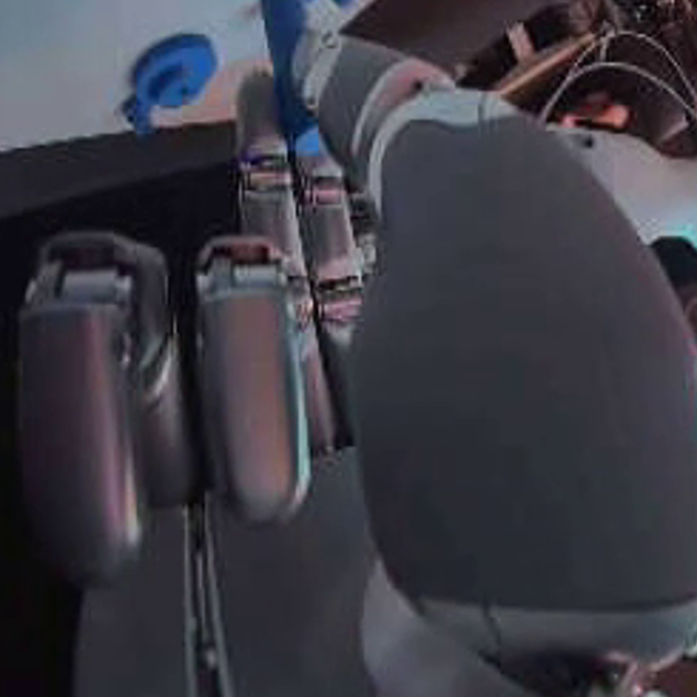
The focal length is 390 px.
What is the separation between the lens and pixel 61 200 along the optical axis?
1.010ft

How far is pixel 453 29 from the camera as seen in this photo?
422 millimetres

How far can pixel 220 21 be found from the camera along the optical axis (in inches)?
8.10

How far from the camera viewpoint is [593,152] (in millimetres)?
328

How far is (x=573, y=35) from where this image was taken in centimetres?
117.8

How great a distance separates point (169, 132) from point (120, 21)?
0.177 metres

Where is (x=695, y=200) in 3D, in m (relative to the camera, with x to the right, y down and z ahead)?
(0.423, -0.117, 0.329)

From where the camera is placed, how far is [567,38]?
120.8cm

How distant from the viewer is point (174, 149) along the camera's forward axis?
14.60 inches

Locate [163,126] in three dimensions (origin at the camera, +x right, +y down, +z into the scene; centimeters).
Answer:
(-17.6, -15.2, 30.7)

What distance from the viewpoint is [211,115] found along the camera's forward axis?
1.085 feet

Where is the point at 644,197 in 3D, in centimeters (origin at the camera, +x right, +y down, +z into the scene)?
(33.2, -11.8, 33.2)

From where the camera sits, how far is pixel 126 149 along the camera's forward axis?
12.22 inches
